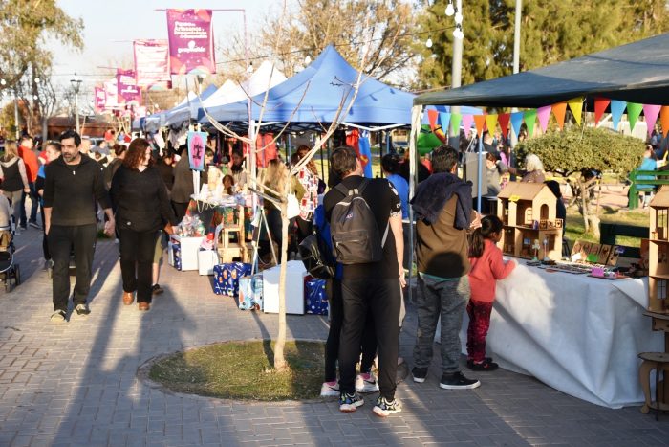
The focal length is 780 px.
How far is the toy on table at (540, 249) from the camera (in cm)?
697.7
